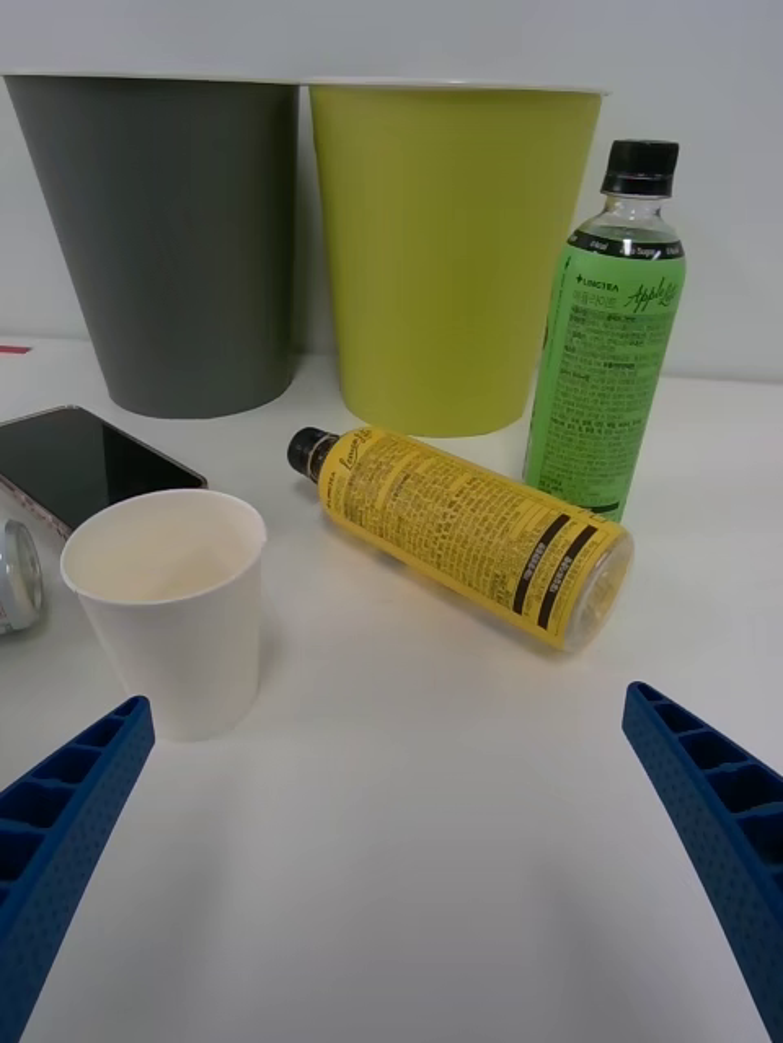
### Find the true width of the gray bin located at column 173, row 246.
1) 0.291m 2) 0.167m 3) 0.054m 4) 0.095m
2

### How wide does the hand have to open to take the yellow bottle located at column 465, row 532?
1) 0.120m 2) 0.436m 3) 0.229m 4) 0.063m
4

### Hey, how wide's the white paper cup?
1) 0.014m 2) 0.031m 3) 0.065m
3

### Which one is farther, camera-wise: the white paper cup or the black phone?
1) the white paper cup 2) the black phone
2

